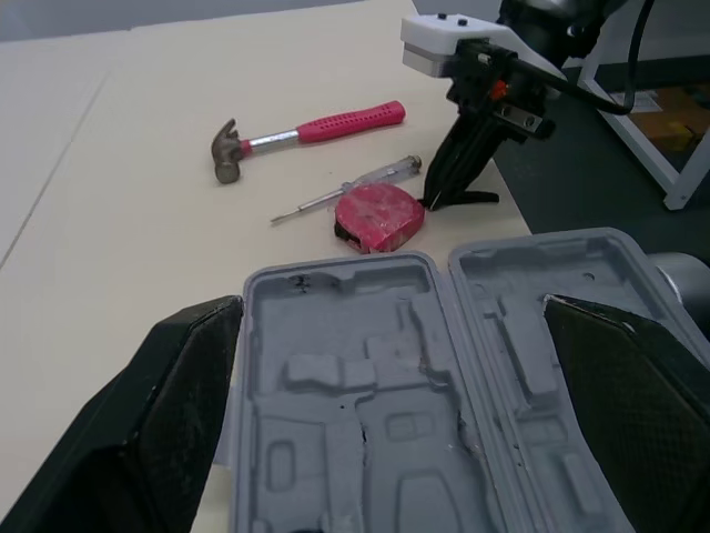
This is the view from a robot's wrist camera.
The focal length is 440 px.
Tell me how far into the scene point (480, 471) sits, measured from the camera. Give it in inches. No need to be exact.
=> 8
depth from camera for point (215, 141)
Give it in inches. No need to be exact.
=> 15
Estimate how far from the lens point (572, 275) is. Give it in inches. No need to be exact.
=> 11
